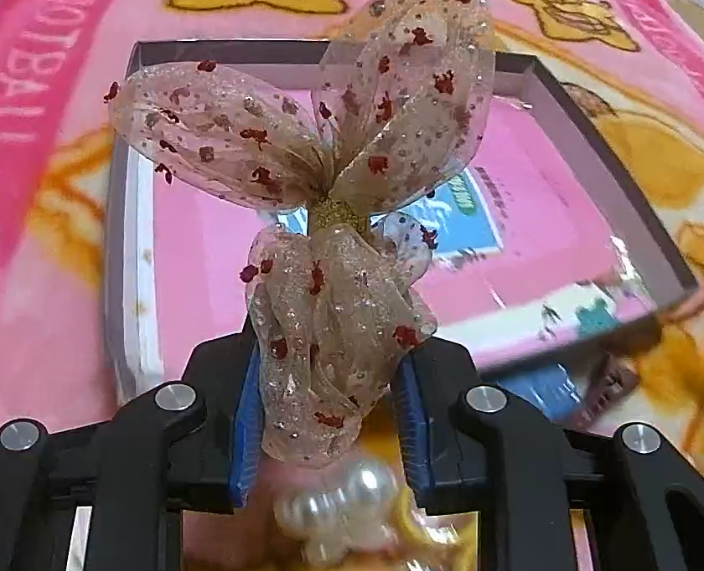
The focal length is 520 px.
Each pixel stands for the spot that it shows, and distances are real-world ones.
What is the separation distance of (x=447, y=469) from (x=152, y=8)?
0.410m

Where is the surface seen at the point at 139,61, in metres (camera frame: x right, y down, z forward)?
(-0.132, -0.134, 0.277)

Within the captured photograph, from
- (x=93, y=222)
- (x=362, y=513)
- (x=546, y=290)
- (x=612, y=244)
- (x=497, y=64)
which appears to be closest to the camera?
(x=362, y=513)

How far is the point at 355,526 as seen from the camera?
0.171m

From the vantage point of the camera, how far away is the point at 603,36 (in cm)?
51.0

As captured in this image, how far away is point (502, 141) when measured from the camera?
34.8cm

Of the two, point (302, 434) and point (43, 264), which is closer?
point (302, 434)

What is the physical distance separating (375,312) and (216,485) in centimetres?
4.6

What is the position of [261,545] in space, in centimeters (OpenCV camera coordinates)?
(-3.3, 10.2, 18.0)

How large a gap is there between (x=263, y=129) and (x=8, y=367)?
17.4cm

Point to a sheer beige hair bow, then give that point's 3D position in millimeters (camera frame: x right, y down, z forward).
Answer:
[329,162], at (-5, -26, 106)

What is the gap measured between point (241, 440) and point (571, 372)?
0.199 m

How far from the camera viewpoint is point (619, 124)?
1.335 ft

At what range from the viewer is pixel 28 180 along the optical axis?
24.4 centimetres

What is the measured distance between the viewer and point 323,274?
104 millimetres

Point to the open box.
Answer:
(131, 228)

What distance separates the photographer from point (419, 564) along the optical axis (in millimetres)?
181

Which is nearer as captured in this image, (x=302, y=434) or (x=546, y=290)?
(x=302, y=434)

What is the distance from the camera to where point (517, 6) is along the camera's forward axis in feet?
1.627
